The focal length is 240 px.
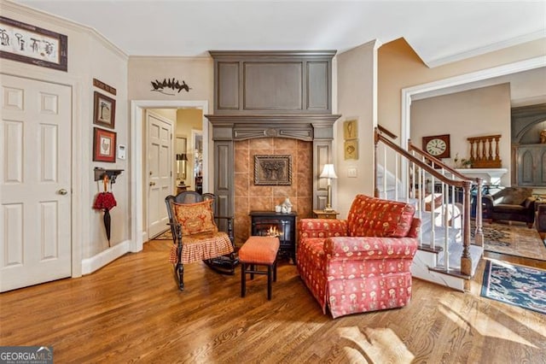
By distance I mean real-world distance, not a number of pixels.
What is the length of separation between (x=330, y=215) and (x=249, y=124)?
1.68m

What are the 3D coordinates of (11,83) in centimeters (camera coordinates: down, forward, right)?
(-97, 240, -256)

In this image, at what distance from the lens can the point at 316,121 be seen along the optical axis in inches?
135

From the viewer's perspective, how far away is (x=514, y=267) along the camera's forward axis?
3006 millimetres

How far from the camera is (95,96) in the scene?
294 centimetres

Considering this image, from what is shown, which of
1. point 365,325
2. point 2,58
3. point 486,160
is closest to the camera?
point 365,325

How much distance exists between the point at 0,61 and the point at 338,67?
3.77 m

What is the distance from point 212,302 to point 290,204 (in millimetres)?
1617

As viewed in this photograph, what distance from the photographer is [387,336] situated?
68.7 inches

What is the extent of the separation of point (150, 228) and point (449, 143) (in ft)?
24.8

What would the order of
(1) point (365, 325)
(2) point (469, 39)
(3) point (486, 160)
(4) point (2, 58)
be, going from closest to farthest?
1. (1) point (365, 325)
2. (4) point (2, 58)
3. (2) point (469, 39)
4. (3) point (486, 160)

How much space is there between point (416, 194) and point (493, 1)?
9.65 ft

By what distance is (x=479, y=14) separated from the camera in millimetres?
2656

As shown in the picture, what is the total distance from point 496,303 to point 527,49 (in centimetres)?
314

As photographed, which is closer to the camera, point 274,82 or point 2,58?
point 2,58

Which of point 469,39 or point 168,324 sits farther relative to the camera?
point 469,39

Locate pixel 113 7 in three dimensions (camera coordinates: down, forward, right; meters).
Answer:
(-1.79, 2.50, -1.63)

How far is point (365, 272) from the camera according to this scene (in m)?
2.00

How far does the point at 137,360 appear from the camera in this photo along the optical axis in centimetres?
153

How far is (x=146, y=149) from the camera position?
3.99m

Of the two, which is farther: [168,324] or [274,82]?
[274,82]

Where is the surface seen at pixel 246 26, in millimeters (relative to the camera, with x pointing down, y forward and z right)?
(-1796, 2838, -312)

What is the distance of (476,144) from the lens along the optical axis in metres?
6.30
